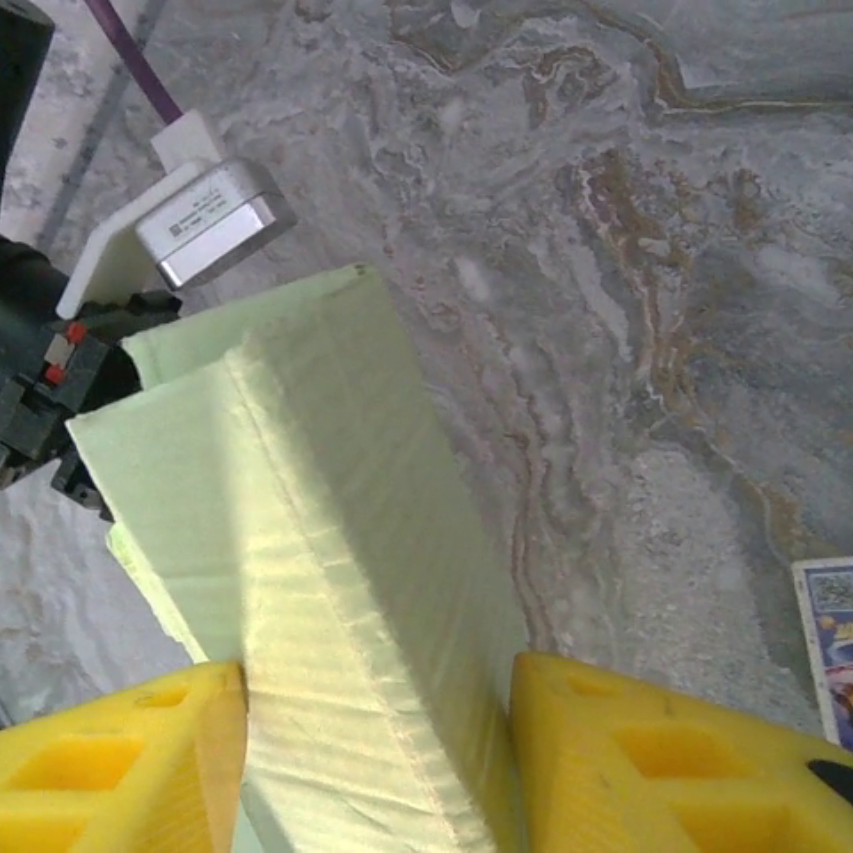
To grasp the QR code near x=836, y=594, the jaws have to slide right.
